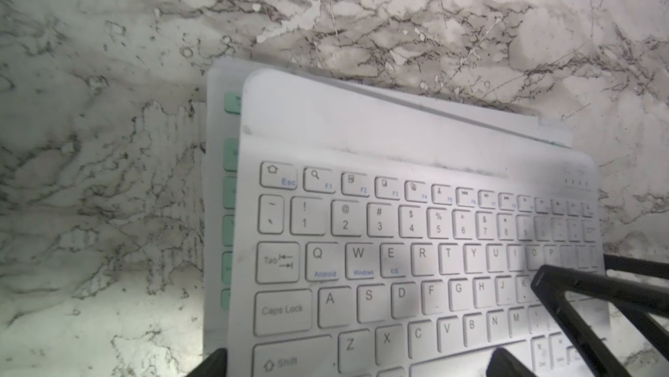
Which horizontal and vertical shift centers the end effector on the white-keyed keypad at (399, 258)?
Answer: 18 mm right and 23 mm up, then it's aligned.
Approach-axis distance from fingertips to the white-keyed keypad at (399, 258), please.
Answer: 27 mm ahead.
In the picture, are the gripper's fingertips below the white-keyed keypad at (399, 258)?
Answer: Yes.
